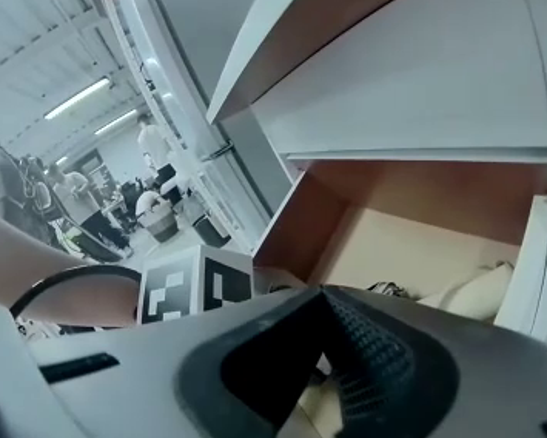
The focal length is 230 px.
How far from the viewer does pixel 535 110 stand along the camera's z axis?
0.153 feet

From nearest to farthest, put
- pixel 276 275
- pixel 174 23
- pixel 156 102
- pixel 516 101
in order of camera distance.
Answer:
1. pixel 516 101
2. pixel 276 275
3. pixel 174 23
4. pixel 156 102

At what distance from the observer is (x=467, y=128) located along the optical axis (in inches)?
3.14

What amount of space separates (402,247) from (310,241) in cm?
14.4

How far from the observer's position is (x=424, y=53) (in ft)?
0.235

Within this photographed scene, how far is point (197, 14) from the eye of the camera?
1.288 ft

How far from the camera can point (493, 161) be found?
0.080m

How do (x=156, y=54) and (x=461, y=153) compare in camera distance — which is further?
(x=156, y=54)

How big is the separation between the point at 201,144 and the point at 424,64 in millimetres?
497

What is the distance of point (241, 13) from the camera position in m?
0.420

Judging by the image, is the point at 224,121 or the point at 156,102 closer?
the point at 224,121

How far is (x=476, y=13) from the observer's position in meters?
0.042

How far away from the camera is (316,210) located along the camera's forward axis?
34.8 centimetres

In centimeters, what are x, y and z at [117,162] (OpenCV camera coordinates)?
(-361.6, -114.1, 495.7)

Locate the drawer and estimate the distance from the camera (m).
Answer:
(398, 238), 0.263 m

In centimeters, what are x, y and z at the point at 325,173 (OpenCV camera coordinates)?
(6.7, -5.8, 29.2)

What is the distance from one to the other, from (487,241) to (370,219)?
0.535 feet

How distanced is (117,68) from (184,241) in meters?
3.995
